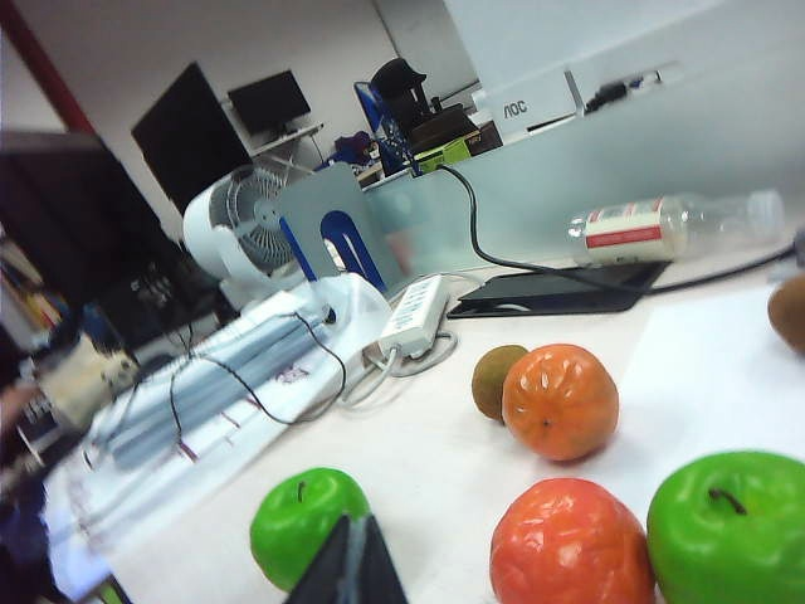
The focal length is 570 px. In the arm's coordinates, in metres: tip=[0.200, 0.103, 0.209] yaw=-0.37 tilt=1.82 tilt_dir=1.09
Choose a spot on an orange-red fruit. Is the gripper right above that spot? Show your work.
Orange-red fruit: pixel (572, 546)
Spot straight below the gripper: below the picture
Gap right in the picture ≈ 0.029 m
Gap up in the picture ≈ 0.128 m
Picture right, in the arm's axes = (cos(yaw), sin(yaw)) = (cos(-0.37), sin(-0.37)) = (0.932, -0.362)
Picture up, in the arm's axes = (-sin(yaw), cos(yaw)) = (0.362, 0.932)
Move = gap right × picture right + gap up × picture up = 0.029 × (0.932, -0.362) + 0.128 × (0.362, 0.932) = (0.073, 0.109) m
New position = tip + move = (0.200, 0.103) + (0.073, 0.109) = (0.273, 0.212) m
Length of the move = √(0.073² + 0.109²) = 0.131 m
Lined up (within 0.02 m)? 0.131 ≥ 0.02, so no
